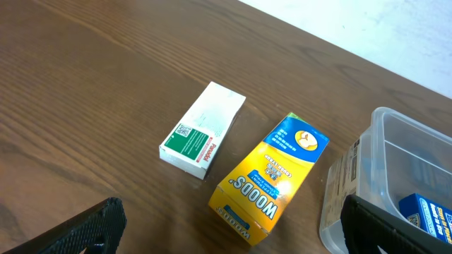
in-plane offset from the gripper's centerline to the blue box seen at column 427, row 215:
Right by 0.188 m; down by 0.096 m
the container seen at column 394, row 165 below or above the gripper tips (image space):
Above
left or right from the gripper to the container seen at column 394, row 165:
Right
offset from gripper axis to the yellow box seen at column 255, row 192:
Right by 0.024 m; down by 0.066 m
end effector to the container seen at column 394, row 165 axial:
0.124 m
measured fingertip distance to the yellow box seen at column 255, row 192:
0.108 m
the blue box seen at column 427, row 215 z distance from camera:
0.213 m
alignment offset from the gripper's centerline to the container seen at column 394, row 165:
Right by 0.173 m; down by 0.067 m
